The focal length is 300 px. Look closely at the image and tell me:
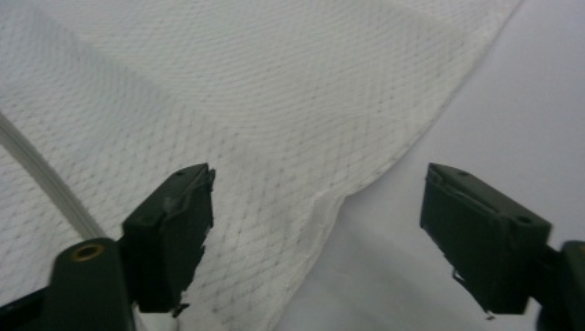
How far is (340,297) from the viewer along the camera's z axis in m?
0.130

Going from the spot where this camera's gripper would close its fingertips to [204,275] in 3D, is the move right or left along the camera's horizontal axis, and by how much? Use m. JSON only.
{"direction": "left", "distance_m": 0.042}

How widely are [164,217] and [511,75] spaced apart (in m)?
0.206

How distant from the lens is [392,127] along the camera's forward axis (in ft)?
0.534

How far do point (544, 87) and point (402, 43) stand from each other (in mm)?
86

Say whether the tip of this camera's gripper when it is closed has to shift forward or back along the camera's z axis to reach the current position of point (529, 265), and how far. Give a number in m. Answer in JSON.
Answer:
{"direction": "back", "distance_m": 0.047}

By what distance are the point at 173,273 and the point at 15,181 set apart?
0.473 ft

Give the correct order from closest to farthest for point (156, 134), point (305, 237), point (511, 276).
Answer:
point (511, 276), point (305, 237), point (156, 134)

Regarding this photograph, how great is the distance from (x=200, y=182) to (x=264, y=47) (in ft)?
0.456

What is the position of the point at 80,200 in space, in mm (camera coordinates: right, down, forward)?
(-103, 17, 145)

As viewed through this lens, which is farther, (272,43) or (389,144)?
(272,43)

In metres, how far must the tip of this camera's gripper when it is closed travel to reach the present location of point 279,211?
0.033

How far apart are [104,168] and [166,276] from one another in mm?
117

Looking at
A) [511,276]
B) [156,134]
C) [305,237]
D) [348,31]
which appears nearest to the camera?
[511,276]

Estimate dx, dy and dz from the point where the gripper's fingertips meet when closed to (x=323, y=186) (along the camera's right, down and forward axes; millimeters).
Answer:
(7, 4, 36)

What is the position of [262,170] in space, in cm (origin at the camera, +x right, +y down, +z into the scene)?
(-1.5, 0.3, 15.3)

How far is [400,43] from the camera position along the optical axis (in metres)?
0.195

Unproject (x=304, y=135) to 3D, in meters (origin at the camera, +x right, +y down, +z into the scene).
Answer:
(0.007, -0.016, 0.163)

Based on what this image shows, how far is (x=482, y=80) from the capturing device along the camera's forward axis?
178 millimetres

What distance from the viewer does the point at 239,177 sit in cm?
15.0

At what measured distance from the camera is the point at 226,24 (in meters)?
0.207

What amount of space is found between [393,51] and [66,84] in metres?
0.211

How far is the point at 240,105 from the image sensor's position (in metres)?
0.177

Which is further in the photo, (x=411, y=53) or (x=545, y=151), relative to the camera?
(x=411, y=53)

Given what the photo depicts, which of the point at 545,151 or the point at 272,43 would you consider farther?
the point at 272,43

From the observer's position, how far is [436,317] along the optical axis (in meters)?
0.125

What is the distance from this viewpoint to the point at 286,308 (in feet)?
0.420
